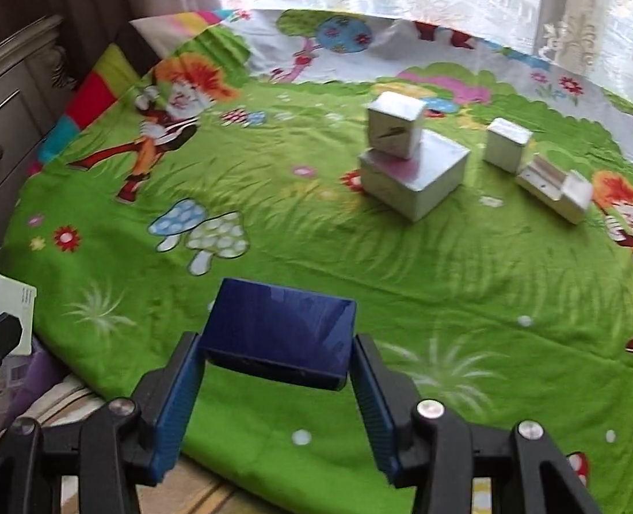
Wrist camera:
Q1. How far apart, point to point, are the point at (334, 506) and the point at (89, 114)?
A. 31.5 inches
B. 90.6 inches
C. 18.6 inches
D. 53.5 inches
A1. C

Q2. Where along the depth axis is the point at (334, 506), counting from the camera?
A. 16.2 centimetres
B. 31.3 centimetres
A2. A

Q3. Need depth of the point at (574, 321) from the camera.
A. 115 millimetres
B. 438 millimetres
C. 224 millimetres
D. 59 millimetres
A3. C

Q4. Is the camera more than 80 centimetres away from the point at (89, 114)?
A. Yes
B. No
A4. B

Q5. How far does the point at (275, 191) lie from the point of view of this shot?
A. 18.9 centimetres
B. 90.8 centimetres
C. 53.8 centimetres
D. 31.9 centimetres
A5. D

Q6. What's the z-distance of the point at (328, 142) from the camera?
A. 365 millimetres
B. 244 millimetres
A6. A

